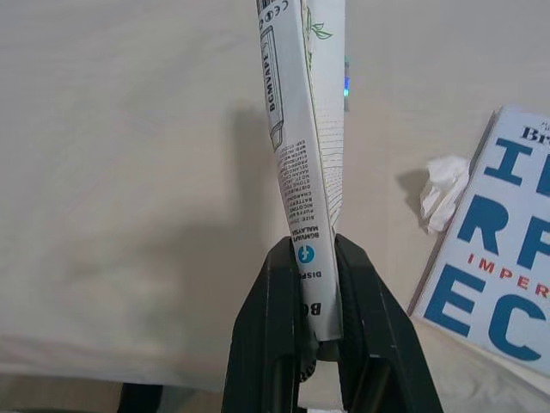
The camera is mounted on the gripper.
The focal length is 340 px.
(1) If someone behind the camera can't find the crumpled white tissue, should I say check to the right or left of the flat white tube?
(A) left (B) right
Solution: (B) right
(2) If someone pokes the right side of the flat white tube from the camera's perspective, does it slide closer or farther with respect to the crumpled white tissue?
(A) closer (B) farther
Solution: (B) farther
(3) Which would a tape measure from the camera show a smaller reading for, the flat white tube or the crumpled white tissue?
(A) the flat white tube (B) the crumpled white tissue
Solution: (A) the flat white tube
(4) Assuming they are the same real size, which would fill less of this camera's frame, the flat white tube or the crumpled white tissue?
(A) the crumpled white tissue (B) the flat white tube
Solution: (A) the crumpled white tissue
